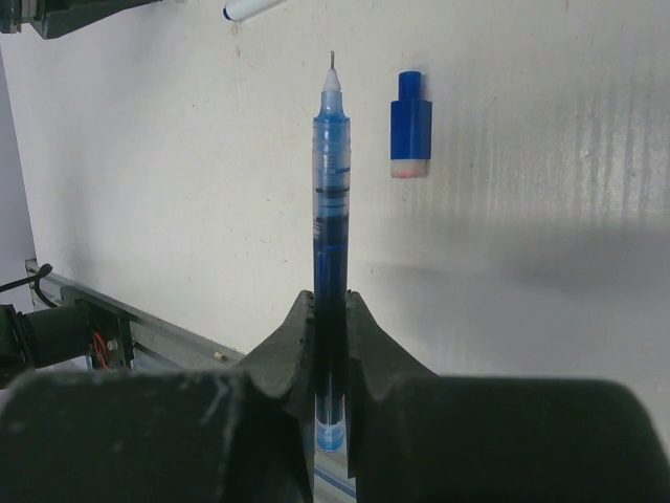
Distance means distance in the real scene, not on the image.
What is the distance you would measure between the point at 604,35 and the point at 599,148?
0.108ft

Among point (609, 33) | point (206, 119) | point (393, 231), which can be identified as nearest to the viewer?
point (609, 33)

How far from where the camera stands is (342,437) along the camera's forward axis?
5.35 inches

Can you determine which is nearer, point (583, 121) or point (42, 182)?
point (583, 121)

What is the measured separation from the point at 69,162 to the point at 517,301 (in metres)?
0.494

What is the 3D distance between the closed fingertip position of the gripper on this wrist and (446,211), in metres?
0.060

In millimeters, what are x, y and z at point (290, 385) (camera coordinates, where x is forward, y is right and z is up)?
(70, -8, -22)

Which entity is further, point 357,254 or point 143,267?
point 143,267

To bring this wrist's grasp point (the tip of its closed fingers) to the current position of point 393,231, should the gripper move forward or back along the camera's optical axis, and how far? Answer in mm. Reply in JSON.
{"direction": "forward", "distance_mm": 33}

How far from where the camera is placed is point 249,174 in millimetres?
244

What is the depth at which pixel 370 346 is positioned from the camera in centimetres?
9.5

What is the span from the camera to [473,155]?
15.3 cm

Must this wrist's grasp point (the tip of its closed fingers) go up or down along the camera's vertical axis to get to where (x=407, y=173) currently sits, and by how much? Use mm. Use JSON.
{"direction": "up", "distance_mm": 50}

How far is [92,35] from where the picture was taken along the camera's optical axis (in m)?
0.361

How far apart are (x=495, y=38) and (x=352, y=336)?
4.58 inches

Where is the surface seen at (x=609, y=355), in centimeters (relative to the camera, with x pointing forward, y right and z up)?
(13.4, 9.1, -3.4)

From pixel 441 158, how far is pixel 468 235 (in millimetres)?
32

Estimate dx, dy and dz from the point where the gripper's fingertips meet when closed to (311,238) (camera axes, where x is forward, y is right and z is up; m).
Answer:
(0.068, -0.012, 0.026)

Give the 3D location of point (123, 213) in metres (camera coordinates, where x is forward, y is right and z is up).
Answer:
(0.378, -0.199, 0.038)

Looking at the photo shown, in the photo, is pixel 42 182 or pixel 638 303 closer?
pixel 638 303

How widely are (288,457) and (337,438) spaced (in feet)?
0.255

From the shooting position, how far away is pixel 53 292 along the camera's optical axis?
0.571 meters

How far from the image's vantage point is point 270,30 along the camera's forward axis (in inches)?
8.38

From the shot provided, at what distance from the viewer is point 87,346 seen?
1.505ft

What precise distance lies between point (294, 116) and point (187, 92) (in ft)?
0.353

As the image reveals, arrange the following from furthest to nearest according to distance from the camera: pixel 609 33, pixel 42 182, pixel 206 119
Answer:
pixel 42 182 > pixel 206 119 > pixel 609 33

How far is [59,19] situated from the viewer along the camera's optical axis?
23.5cm
